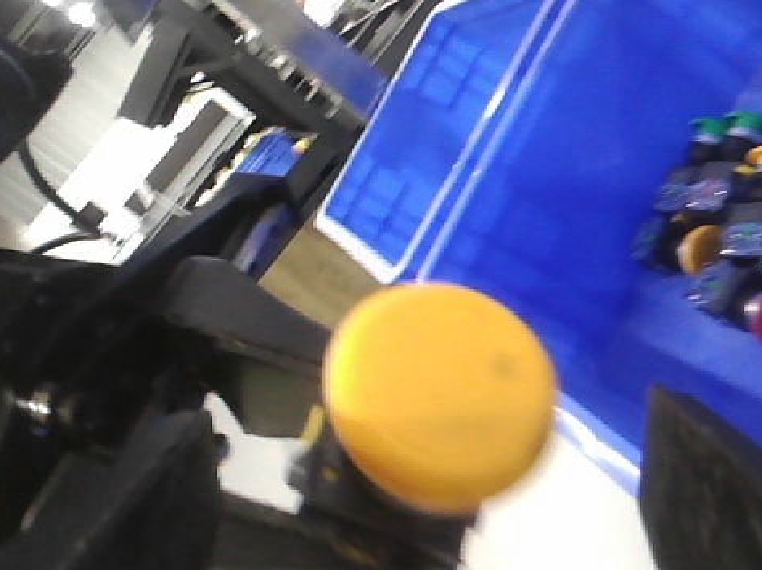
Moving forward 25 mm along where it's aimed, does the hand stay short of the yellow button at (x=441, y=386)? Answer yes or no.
No.
